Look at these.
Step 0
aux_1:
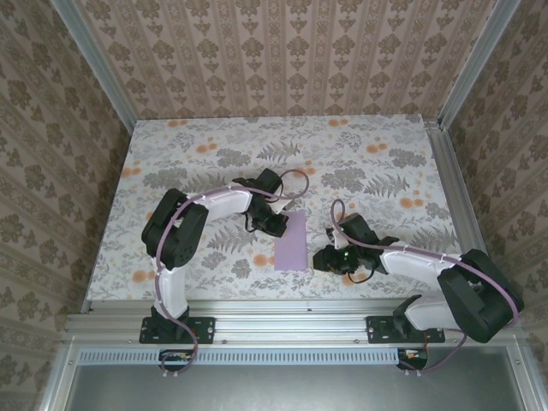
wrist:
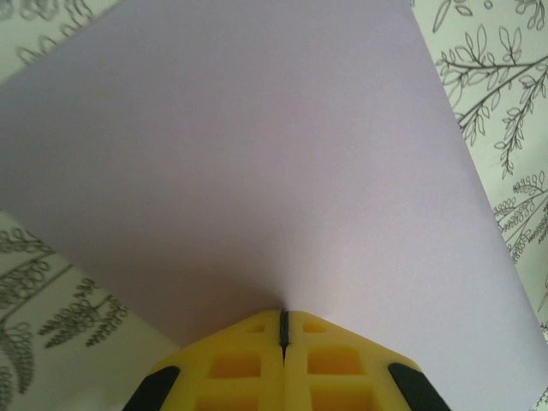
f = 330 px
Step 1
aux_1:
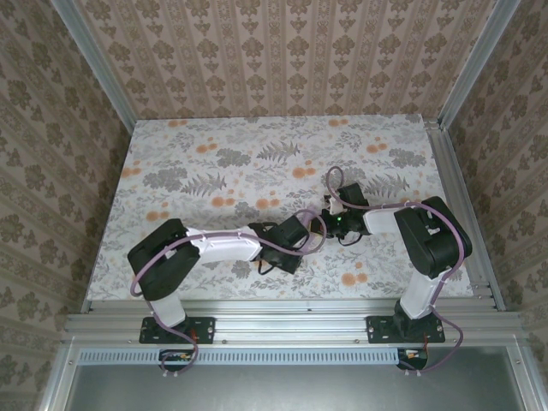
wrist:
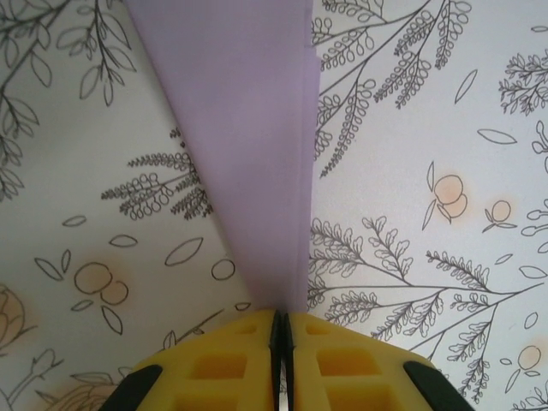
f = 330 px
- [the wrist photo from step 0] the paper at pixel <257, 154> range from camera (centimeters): 8
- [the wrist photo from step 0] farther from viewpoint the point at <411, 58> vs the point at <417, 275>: point at <417, 275>
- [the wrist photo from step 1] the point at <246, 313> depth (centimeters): 9
